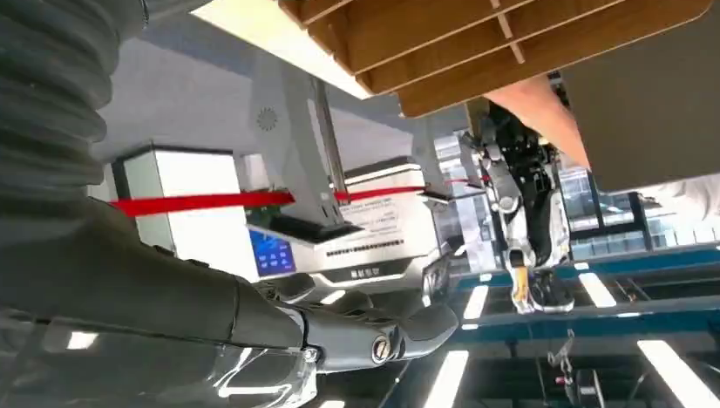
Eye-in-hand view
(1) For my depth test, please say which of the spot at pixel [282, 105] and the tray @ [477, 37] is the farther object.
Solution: the spot at pixel [282, 105]
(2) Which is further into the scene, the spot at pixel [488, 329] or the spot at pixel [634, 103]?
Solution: the spot at pixel [488, 329]
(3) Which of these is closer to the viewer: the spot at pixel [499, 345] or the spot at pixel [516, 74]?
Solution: the spot at pixel [516, 74]
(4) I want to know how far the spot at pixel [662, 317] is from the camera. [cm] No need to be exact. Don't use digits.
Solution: three hundred sixty-seven centimetres
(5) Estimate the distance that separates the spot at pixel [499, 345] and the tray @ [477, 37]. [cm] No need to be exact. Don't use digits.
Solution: four hundred sixty-two centimetres
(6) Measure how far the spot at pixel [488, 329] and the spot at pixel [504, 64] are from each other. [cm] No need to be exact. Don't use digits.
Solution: four hundred fifty-one centimetres
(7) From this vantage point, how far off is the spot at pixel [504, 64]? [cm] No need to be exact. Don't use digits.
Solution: twenty-seven centimetres
